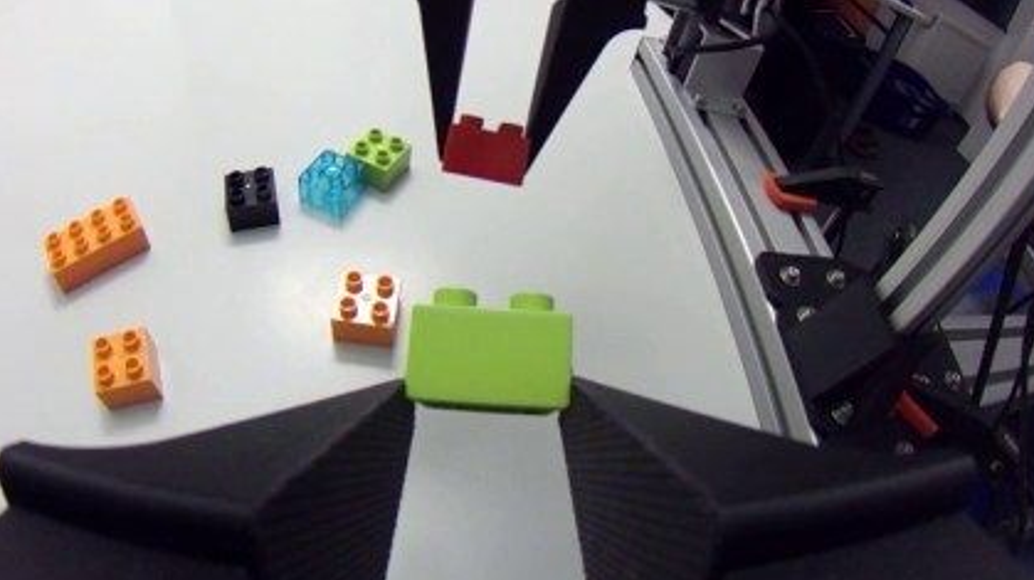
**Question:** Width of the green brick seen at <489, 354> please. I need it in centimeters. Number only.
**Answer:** 2.0

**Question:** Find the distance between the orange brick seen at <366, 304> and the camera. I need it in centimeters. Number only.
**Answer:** 27.1

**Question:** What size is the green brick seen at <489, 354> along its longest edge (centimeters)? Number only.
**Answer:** 3.3

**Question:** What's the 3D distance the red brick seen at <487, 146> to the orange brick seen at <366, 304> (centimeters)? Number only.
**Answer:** 10.8

